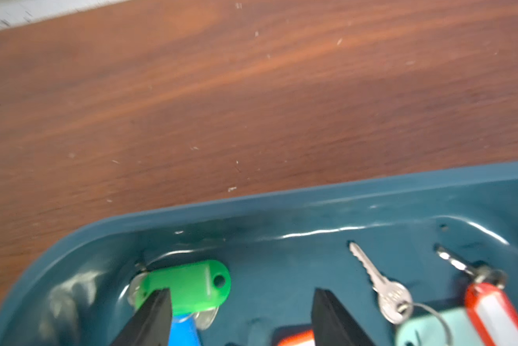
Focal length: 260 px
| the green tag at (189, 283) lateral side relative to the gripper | left |
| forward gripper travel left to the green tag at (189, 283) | 2.5 cm |
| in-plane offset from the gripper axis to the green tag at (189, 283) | 2.3 cm left, 2.9 cm down |
